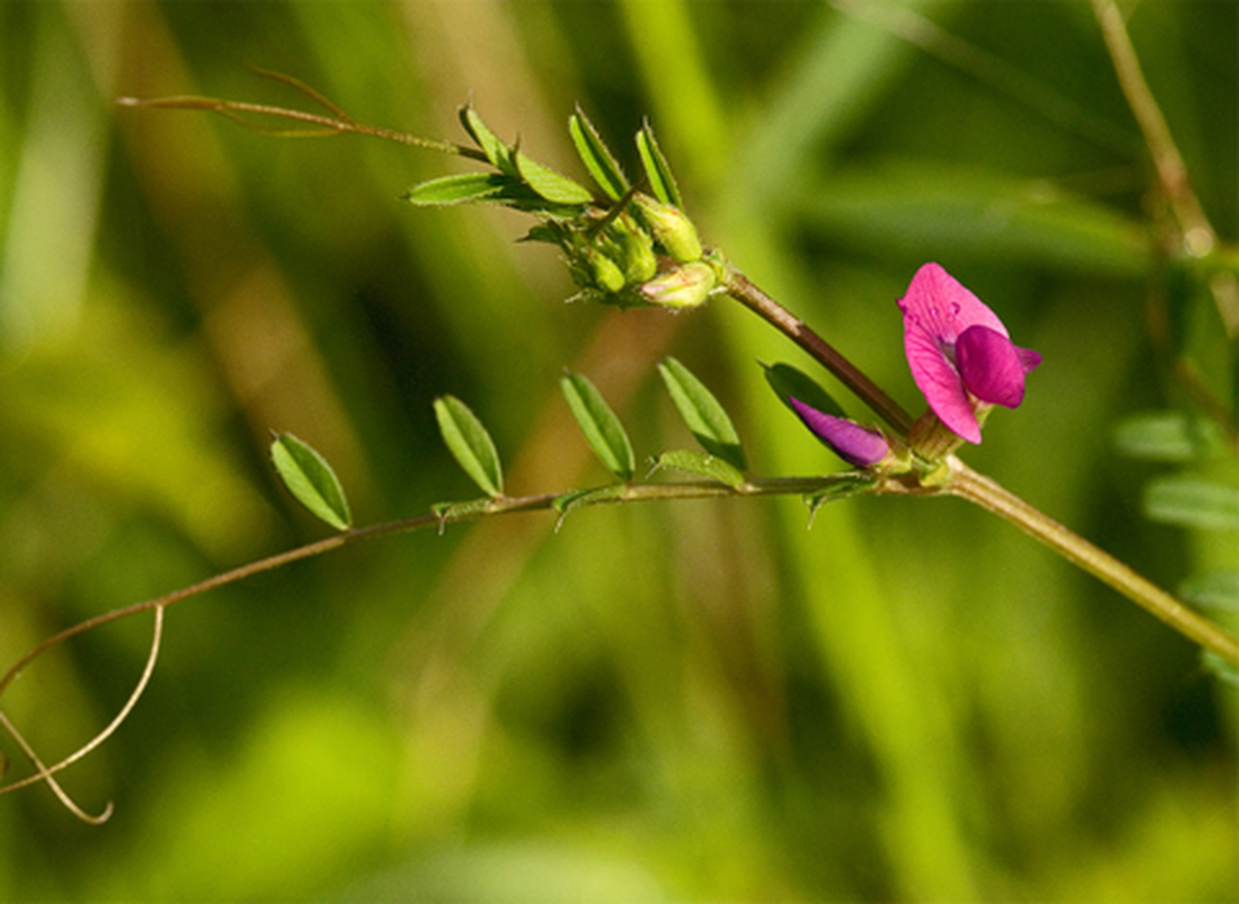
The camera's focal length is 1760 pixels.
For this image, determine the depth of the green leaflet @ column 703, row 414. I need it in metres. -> 0.200 m
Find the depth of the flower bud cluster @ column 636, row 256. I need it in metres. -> 0.163 m
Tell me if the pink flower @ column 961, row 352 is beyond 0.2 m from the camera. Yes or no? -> no
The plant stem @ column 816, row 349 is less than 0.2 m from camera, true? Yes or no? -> yes
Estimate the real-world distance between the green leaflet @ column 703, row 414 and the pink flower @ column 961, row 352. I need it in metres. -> 0.042 m
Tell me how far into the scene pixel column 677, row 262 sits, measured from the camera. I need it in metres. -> 0.165 m
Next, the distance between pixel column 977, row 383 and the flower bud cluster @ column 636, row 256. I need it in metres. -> 0.034 m
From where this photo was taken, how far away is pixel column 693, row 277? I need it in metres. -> 0.163 m
